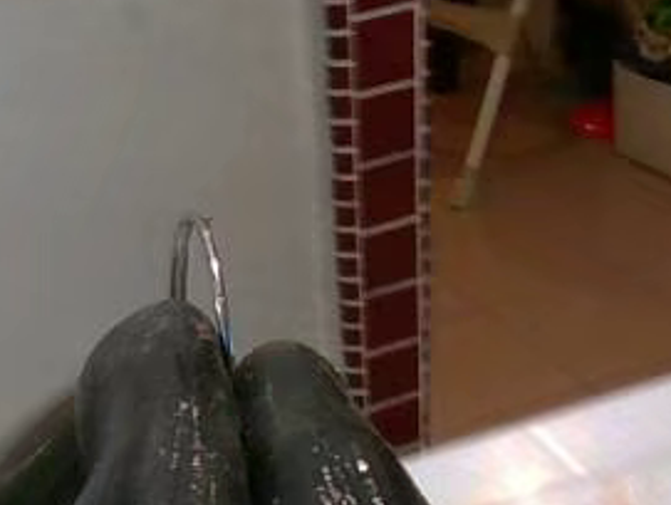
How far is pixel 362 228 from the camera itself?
2.388ft

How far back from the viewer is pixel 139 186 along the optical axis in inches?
26.14

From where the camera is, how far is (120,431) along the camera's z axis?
7.3 centimetres

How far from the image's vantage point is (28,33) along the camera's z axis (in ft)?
2.008

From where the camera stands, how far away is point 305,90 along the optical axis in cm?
69.5

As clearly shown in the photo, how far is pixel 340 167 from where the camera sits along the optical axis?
2.330 feet

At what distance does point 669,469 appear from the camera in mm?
272

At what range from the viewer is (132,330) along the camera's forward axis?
0.093 meters

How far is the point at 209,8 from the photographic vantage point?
64.7cm

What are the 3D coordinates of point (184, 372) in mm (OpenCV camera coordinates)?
(-12, 10, 81)
